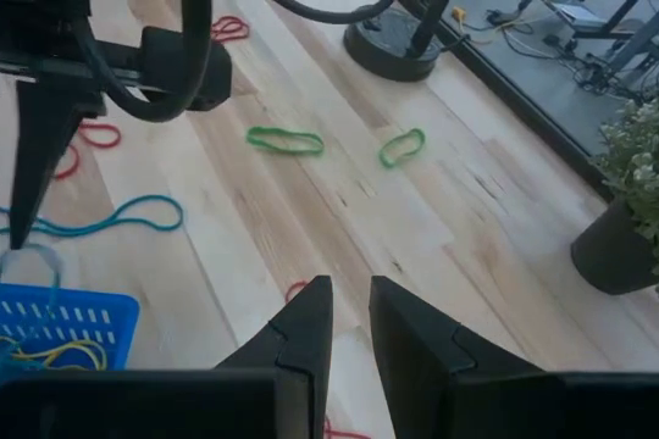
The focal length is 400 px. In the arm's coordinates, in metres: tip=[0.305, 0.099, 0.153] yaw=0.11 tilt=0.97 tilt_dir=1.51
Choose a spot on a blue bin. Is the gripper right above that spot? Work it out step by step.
Blue bin: pixel (94, 316)
Where the gripper would land: (264, 400)
Gap right in the image ≈ -0.102 m
Gap up in the image ≈ 0.031 m
Image right, in the arm's axes = (cos(yaw), sin(yaw)) = (cos(0.11), sin(0.11)) = (0.994, 0.110)
Image up, in the arm's axes = (-sin(yaw), cos(yaw)) = (-0.110, 0.994)
Move = gap right × image right + gap up × image up = -0.102 × (0.994, 0.110) + 0.031 × (-0.110, 0.994) = (-0.105, 0.020) m
New position = tip + move = (0.305, 0.099) + (-0.105, 0.020) = (0.200, 0.119) m
Distance to move = √((-0.105)² + 0.020²) = 0.107 m
Lined up (within 0.02 m)? 0.107 ≥ 0.02, so no
